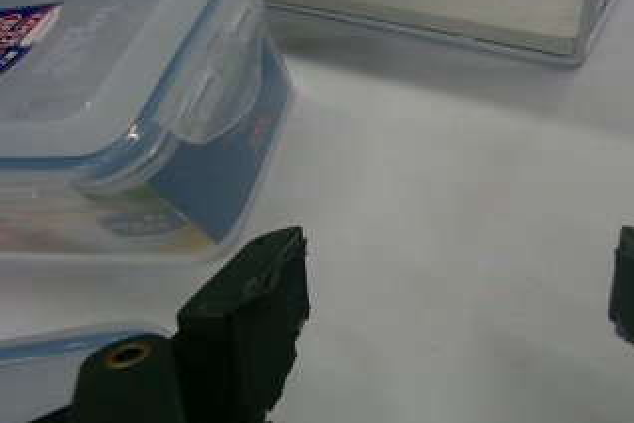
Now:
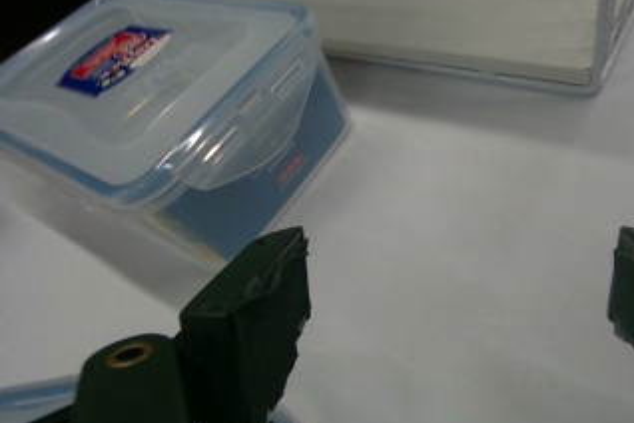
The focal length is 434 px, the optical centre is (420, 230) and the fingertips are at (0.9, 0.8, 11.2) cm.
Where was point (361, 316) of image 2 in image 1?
[333, 291]
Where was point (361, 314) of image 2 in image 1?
[334, 289]
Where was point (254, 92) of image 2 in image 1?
[216, 33]
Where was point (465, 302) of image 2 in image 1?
[446, 280]
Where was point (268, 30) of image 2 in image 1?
out of view
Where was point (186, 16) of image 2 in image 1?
out of view
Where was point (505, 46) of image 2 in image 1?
[485, 10]
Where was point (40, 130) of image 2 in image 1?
out of view
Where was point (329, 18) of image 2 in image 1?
out of view
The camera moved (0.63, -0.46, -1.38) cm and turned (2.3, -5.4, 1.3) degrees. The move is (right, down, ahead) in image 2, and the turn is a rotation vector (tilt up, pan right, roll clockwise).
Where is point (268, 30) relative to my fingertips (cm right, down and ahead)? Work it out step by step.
Match in image 1: out of view, so can't triangulate
Depth: about 19.8 cm
Right of the camera = (x - centre x) * depth / focal length = (268 - 420) * 19.8 / 434 = -6.9 cm
Down from the camera = (y - centre y) * depth / focal length = (30 - 230) * 19.8 / 434 = -9.1 cm
Offset = (right, down, depth) - fingertips = (-6.9, -9.1, 19.8) - (0.9, 0.8, 11.2) = (-7.8, -9.9, 8.6) cm
Between the fingers? no
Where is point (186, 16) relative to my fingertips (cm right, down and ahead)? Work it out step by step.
Match in image 1: out of view, so can't triangulate
Depth: about 22.4 cm
Right of the camera = (x - centre x) * depth / focal length = (186 - 420) * 22.4 / 434 = -12.1 cm
Down from the camera = (y - centre y) * depth / focal length = (16 - 230) * 22.4 / 434 = -11.0 cm
Offset = (right, down, depth) - fingertips = (-12.1, -11.0, 22.4) - (0.9, 0.8, 11.2) = (-13.0, -11.8, 11.2) cm
Between the fingers? no
